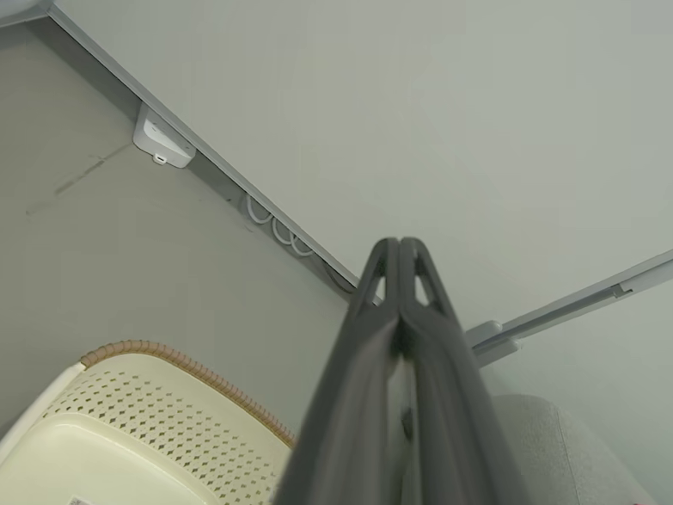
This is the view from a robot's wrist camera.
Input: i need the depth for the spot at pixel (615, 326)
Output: 82.4 cm
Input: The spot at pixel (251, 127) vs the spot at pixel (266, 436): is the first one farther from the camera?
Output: yes
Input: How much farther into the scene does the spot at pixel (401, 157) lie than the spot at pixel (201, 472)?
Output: 13.9 cm
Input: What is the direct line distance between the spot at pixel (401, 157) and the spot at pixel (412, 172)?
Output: 3.2 cm
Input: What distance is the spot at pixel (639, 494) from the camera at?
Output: 63.2 cm
